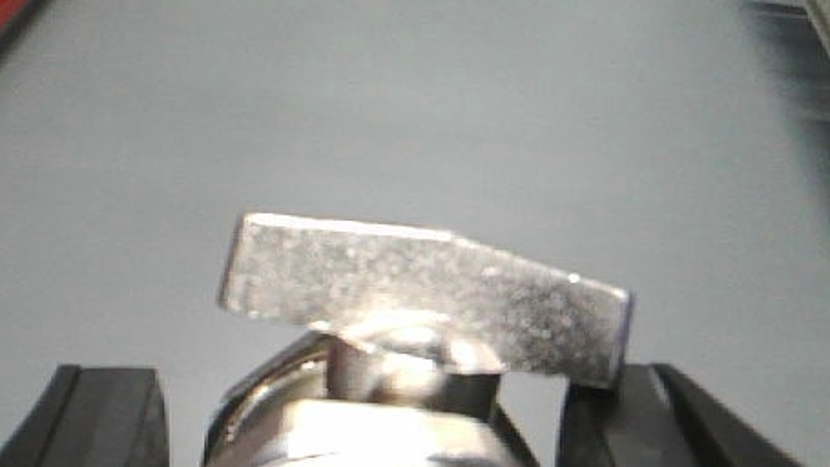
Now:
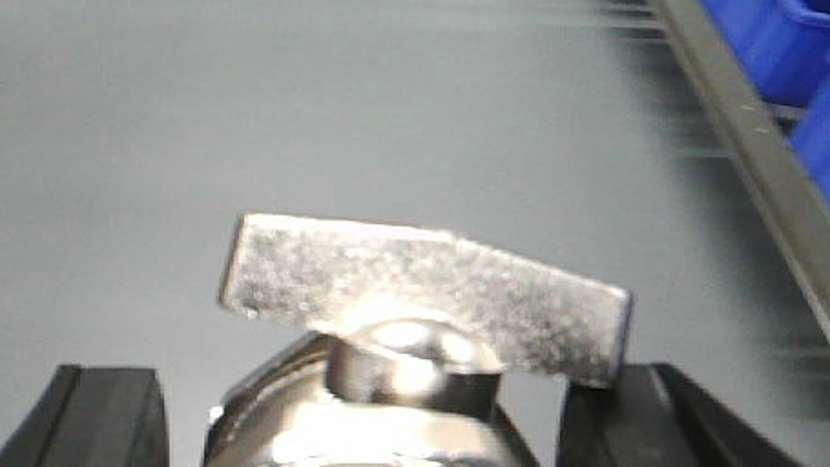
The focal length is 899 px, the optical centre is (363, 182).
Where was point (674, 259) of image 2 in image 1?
[784, 203]
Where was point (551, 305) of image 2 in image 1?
moved
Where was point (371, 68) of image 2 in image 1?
[508, 17]
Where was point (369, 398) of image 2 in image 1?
moved
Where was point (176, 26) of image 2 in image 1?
out of view
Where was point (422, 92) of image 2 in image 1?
[554, 40]
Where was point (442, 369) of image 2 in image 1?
moved
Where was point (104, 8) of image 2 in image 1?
out of view
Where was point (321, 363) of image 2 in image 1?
on the gripper
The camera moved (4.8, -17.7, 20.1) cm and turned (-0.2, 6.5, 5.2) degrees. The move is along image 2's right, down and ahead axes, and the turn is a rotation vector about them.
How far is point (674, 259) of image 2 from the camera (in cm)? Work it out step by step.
In image 1: (784, 203)
Lens distortion: small
Without the rotation = (784, 203) rotated by (0.2, -6.5, -5.2) degrees = (666, 167)
Disparity in y = 167 - 259 = -92 px
Pixels from centre = 167 - 182 = -15 px
Depth = (focal length * move down - pixels from centre * move ahead) / disparity = (899 * (-17.7) - (-15) * 20.1) / (-92) = (-15912.3 - (-301.5)) / (-92) = -15610.8 / (-92) = 169.7 cm
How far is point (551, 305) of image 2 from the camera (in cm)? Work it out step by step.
In image 1: it moved, so can't triangulate
Depth ~ 11.3 cm
